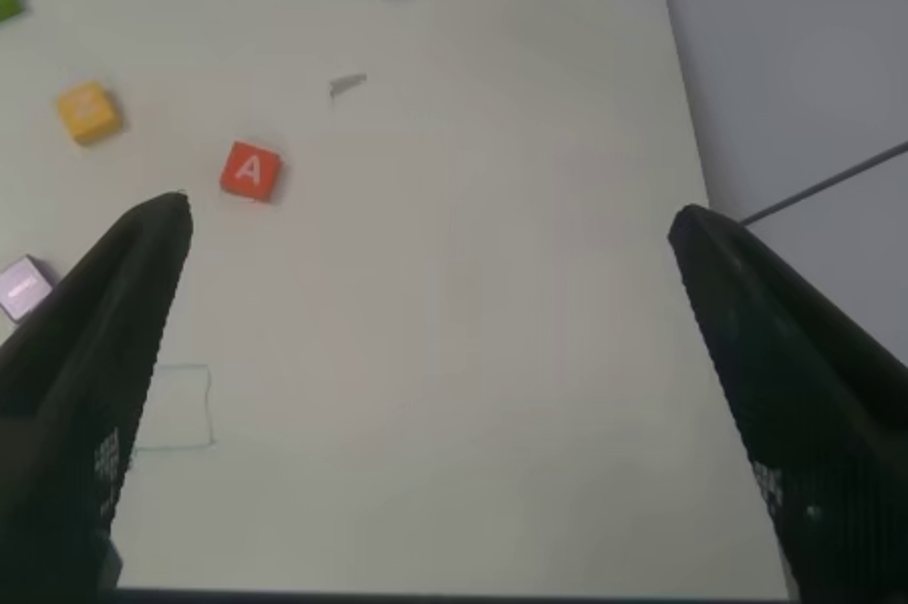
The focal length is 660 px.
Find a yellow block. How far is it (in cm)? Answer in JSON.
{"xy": [87, 109], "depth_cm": 40.5}
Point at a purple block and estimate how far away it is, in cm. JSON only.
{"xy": [19, 288], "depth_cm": 38.2}
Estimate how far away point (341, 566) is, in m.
0.372
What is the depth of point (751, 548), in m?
0.393
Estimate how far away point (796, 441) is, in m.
0.090
